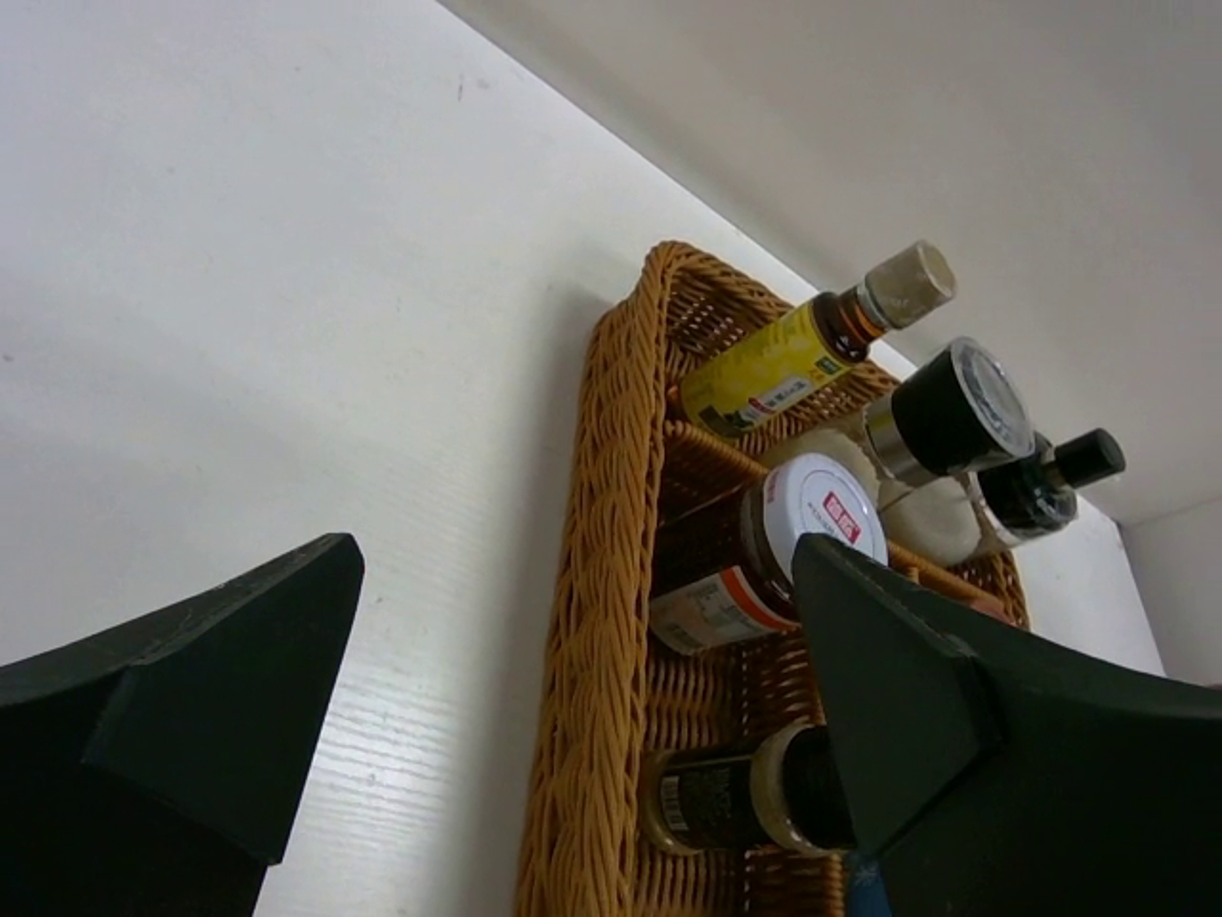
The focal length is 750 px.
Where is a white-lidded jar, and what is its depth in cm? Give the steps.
Pixel: (722, 558)
Opposite edges: (725, 496), (794, 626)
Size in pixels = √((794 − 725)² + (626 − 496)²) = 147 px
Physical size ≈ 5.7 cm
Distance = focal length × physical size / size in pixels = 750 × 5.7 / 147 = 29.1 cm
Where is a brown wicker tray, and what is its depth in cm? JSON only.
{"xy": [621, 698], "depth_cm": 24.2}
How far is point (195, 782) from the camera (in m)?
0.092
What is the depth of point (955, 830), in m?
0.083
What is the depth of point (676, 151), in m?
0.540
